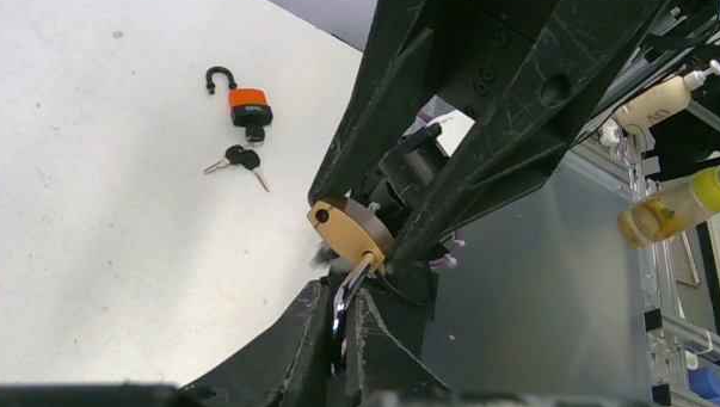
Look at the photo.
1. From where the camera stands, is the spot at x=364, y=333 or the spot at x=472, y=94 closer?
the spot at x=364, y=333
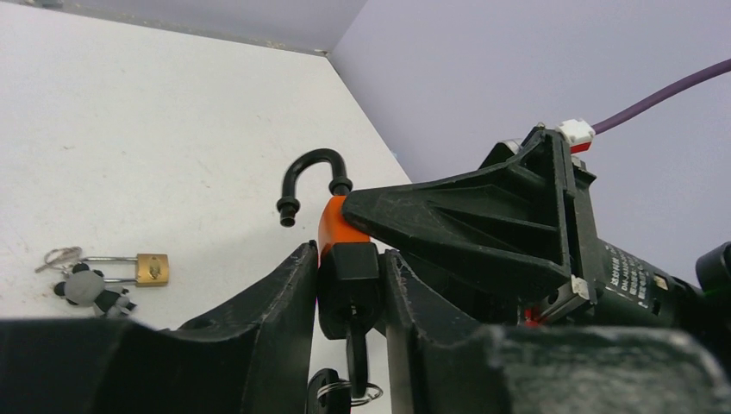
2. From where the camera stands, is the spot at x=323, y=184 or the spot at x=159, y=172 closer?
the spot at x=159, y=172
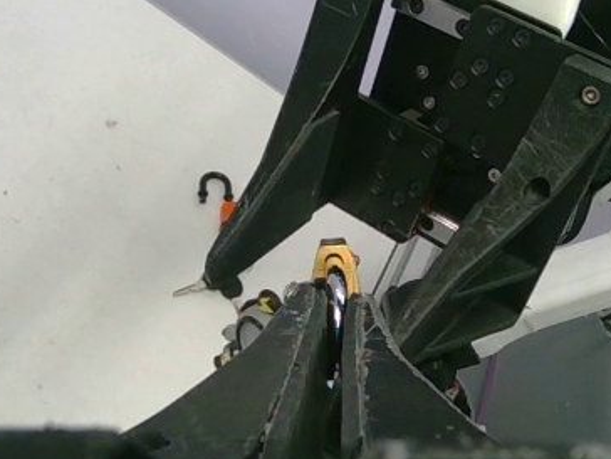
3. From where the camera stands, is the spot at x=284, y=320 or the spot at x=74, y=310 closer?
the spot at x=284, y=320
